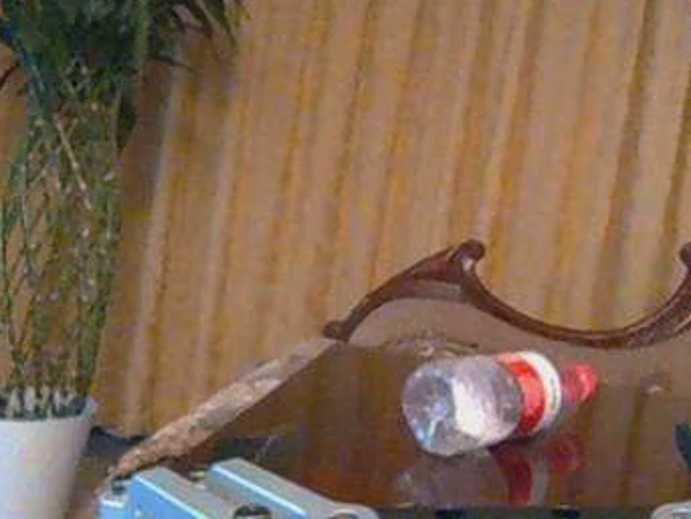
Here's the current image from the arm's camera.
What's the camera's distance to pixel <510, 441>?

576 millimetres

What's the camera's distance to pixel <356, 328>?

1993 millimetres

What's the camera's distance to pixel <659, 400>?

752 millimetres

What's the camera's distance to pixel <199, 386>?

2621 millimetres

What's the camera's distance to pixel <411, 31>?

2489 millimetres

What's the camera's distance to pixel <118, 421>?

2682 millimetres

